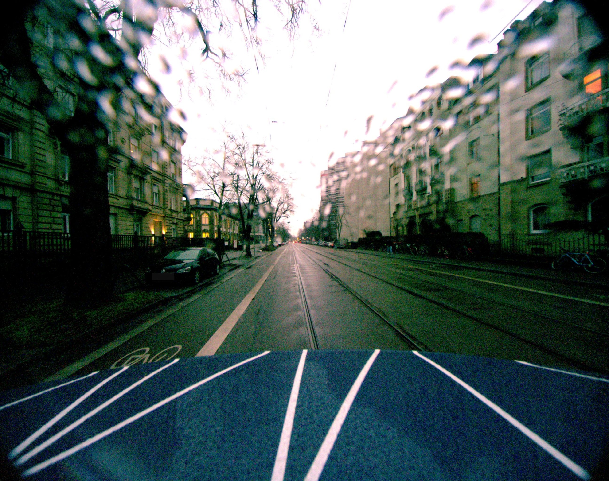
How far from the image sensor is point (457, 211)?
2242 centimetres

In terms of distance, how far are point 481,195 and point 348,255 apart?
13397 mm

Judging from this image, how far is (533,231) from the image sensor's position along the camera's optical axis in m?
15.7

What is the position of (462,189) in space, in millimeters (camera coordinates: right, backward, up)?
(15923, -21637, 5360)

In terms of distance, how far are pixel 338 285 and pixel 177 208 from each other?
87.7ft

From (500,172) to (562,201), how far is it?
5.09 metres

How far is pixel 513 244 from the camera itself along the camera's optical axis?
16595 mm

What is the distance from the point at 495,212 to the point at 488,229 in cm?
156

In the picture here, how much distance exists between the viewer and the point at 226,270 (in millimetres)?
12886

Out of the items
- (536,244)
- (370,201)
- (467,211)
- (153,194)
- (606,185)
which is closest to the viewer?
(606,185)

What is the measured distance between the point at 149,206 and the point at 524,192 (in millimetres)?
32831

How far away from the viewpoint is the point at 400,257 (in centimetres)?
1871

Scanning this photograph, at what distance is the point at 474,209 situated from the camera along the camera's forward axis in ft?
66.8

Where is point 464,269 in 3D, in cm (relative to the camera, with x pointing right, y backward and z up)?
(834, -1122, -141)

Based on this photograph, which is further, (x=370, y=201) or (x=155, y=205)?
(x=370, y=201)

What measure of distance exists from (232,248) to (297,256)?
21165 mm

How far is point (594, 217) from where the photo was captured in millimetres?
12538

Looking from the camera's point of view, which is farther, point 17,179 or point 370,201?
point 370,201

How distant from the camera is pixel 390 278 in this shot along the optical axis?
9.08m

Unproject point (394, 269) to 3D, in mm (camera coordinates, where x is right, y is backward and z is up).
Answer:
(4924, -11852, -1485)

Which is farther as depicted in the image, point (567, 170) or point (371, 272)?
point (567, 170)

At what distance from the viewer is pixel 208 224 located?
39.9 m

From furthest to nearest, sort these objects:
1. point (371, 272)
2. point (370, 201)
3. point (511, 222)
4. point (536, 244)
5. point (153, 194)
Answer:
point (370, 201), point (153, 194), point (511, 222), point (536, 244), point (371, 272)
